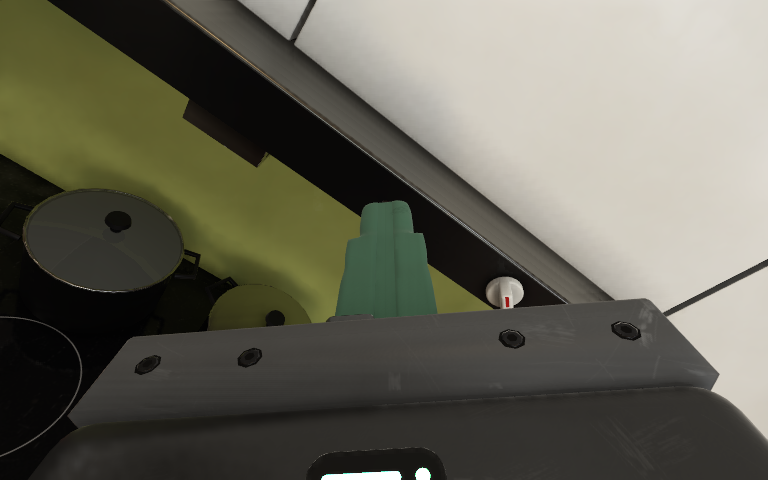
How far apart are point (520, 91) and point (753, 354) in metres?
0.321

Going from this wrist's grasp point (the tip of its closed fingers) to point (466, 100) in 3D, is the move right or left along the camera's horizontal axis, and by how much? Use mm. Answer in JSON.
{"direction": "right", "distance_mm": 50}

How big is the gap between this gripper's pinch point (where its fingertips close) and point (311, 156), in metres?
0.076

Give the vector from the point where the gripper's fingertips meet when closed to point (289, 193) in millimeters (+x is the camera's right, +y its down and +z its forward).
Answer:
(-180, -80, 534)

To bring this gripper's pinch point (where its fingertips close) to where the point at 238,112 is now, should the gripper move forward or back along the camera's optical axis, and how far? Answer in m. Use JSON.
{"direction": "forward", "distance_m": 0.039}

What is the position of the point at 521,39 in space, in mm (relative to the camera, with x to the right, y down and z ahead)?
(78, -114, 210)

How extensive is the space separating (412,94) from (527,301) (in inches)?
6.22

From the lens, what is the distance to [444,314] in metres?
0.077

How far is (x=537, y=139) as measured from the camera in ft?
0.792

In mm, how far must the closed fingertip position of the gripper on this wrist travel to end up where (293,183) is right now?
555

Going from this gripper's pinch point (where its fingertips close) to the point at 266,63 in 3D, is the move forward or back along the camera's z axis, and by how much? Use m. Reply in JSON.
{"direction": "forward", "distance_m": 0.035}

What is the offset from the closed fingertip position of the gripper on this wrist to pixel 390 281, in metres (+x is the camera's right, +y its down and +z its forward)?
(0.000, 0.020, -0.054)

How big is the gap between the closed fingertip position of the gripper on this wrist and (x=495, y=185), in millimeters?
131

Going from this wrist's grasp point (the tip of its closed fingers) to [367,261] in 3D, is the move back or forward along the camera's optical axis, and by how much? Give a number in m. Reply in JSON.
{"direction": "back", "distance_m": 0.045}

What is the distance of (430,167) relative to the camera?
0.828 feet

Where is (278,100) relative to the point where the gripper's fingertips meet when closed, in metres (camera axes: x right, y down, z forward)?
(-0.058, -0.066, 0.033)

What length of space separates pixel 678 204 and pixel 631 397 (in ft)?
0.858

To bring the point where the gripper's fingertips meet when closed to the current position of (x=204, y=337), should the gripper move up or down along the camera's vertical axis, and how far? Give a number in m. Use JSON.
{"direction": "down", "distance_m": 0.029}

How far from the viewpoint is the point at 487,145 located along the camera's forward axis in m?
0.248

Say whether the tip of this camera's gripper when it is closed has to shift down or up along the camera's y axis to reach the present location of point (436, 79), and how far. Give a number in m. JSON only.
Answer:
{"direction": "up", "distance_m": 0.091}
